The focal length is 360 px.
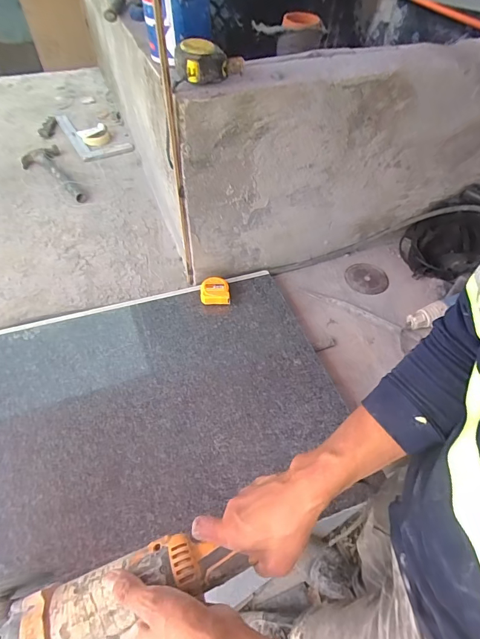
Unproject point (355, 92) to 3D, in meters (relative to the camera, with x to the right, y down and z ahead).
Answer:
(0.191, -0.377, 0.600)

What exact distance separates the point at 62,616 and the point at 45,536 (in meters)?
0.148

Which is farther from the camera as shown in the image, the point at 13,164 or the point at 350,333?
the point at 13,164

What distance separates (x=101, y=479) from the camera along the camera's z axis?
53.4 centimetres

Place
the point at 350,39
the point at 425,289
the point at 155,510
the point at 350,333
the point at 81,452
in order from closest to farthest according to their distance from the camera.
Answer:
1. the point at 155,510
2. the point at 81,452
3. the point at 350,333
4. the point at 425,289
5. the point at 350,39

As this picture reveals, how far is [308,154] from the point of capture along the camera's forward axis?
0.658 meters

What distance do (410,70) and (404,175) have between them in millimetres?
218

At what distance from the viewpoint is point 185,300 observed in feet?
2.546

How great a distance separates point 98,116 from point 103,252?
0.782 metres

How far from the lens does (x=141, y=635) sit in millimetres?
344

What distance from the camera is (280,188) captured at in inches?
27.35

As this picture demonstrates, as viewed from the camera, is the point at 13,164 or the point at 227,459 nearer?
the point at 227,459

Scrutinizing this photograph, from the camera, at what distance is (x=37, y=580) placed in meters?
0.419

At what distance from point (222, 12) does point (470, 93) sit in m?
1.377

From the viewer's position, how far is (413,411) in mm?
344

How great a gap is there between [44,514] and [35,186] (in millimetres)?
959

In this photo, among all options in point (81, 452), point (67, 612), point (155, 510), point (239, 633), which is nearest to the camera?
point (239, 633)

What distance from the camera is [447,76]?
65.7 centimetres

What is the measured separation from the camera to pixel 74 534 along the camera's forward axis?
0.487 meters

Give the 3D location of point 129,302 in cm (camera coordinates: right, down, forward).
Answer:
(-23.5, -3.7, 77.2)

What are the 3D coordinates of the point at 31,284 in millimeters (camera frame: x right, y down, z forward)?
(-480, -81, 833)

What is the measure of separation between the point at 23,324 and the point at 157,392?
0.335m

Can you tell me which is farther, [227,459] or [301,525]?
[227,459]
